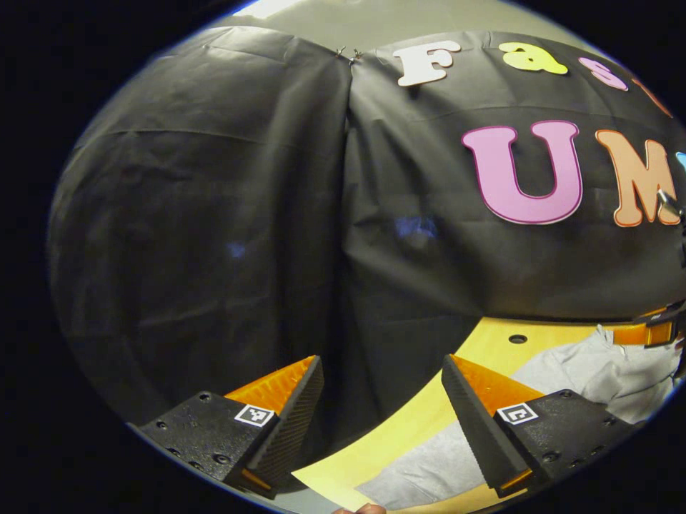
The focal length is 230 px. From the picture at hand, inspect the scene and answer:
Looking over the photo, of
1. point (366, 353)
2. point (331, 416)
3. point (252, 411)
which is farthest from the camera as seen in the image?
point (366, 353)

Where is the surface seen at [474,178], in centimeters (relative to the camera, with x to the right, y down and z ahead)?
(34.8, -25.1, 51.5)

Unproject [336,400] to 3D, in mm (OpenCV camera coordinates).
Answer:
(-44, 512, 591)

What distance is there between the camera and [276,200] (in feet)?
1.520

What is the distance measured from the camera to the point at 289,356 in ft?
1.617

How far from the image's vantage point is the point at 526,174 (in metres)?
0.408

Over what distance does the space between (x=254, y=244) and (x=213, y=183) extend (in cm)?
16.1

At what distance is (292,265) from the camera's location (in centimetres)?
51.7

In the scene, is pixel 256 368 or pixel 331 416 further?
pixel 331 416

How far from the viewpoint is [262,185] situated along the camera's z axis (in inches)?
17.05

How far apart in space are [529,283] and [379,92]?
2.840ft

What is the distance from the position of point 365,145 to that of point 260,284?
58.0cm

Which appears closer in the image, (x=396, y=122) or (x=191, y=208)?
(x=191, y=208)

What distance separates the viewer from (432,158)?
1.888 feet

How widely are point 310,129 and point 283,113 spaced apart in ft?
0.329

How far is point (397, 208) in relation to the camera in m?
0.657

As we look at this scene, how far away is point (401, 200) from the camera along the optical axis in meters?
0.650

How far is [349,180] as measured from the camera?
0.698 metres

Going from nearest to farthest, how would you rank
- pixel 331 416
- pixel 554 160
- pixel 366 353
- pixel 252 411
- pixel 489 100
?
pixel 252 411 < pixel 554 160 < pixel 489 100 < pixel 331 416 < pixel 366 353

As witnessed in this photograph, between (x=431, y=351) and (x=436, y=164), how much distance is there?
2.215 ft

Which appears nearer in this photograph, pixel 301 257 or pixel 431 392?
pixel 431 392

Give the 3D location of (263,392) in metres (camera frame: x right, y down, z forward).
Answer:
(-0.044, 0.077, 0.093)

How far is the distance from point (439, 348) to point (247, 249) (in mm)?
655
